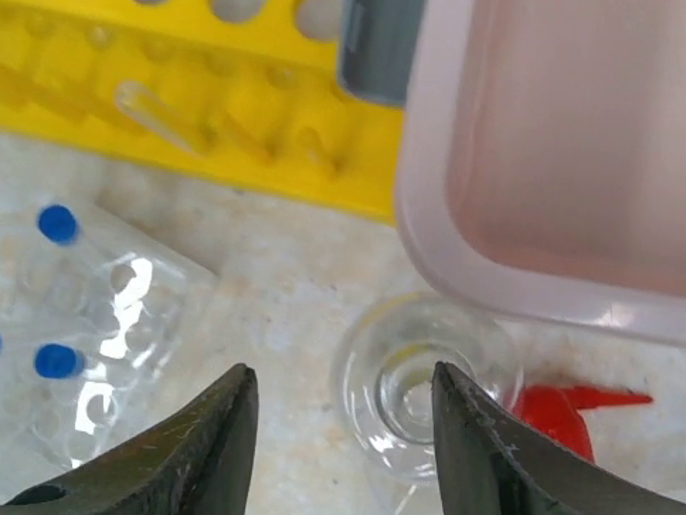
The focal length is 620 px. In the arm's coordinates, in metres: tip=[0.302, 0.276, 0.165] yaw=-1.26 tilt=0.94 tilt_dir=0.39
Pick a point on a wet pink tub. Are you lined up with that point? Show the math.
Wet pink tub: pixel (681, 161)
Going straight down, the gripper lands at: (383, 355)
Error right in the picture ≈ 0.138 m
Error up in the picture ≈ 0.090 m
Picture right, in the arm's axes = (cos(yaw), sin(yaw)) = (cos(-1.26), sin(-1.26)) = (0.306, -0.952)
Picture up, in the arm's axes = (-sin(yaw), cos(yaw)) = (0.952, 0.306)
Move = error right * picture right + error up * picture up = 0.138 * (0.306, -0.952) + 0.090 * (0.952, 0.306) = (0.128, -0.104) m
New position = tip + move = (0.302, 0.276) + (0.128, -0.104) = (0.430, 0.172) m
Distance to move = sqrt(0.128^2 + (-0.104)^2) = 0.165 m
Lined up (within 0.02 m)? 0.165 >= 0.02, so no
